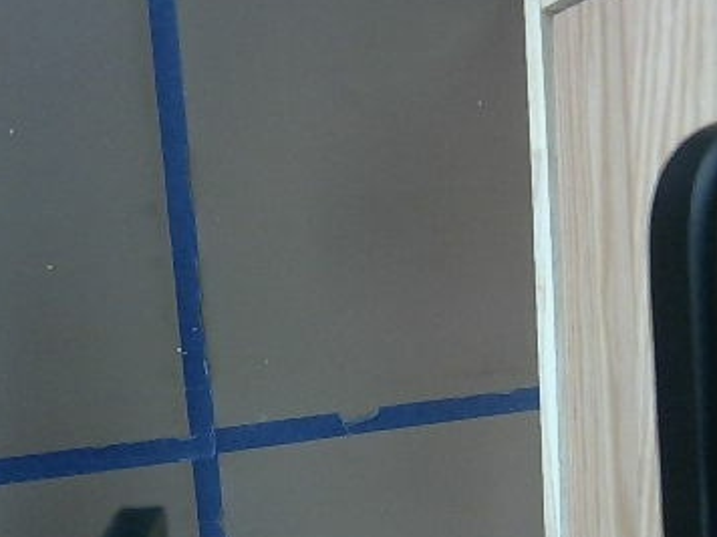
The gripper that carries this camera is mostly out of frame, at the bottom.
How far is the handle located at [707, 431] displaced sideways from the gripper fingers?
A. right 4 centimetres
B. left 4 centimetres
A
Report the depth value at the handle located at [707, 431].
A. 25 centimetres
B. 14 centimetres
B
